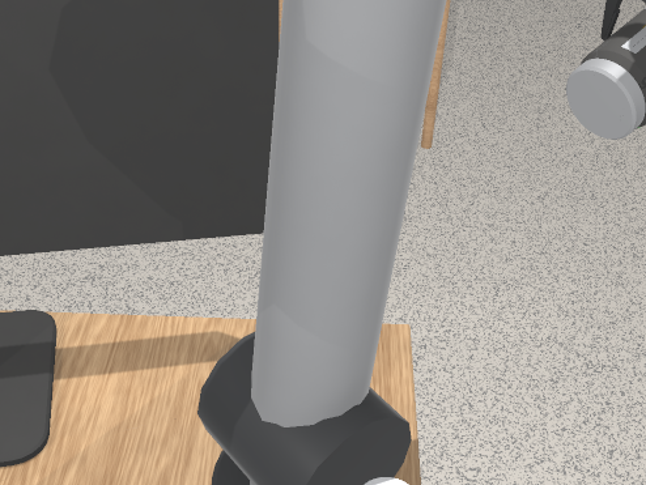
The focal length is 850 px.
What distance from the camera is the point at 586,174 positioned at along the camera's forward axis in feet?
6.904

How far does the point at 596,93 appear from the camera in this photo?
2.001 ft

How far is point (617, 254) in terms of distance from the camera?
186.1cm

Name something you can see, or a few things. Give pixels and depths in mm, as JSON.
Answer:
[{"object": "jar", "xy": [633, 73], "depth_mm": 594}]

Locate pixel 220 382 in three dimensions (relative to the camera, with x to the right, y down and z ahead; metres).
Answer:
(-0.069, 0.094, 0.577)

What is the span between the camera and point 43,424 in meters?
0.691

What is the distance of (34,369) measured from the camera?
737 mm

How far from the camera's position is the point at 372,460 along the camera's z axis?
0.559m

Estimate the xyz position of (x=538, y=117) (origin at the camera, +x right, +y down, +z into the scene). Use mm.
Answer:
(592, -345, 2317)

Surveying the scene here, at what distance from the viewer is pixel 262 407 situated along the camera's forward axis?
54.4 centimetres

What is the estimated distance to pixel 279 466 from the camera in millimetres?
534
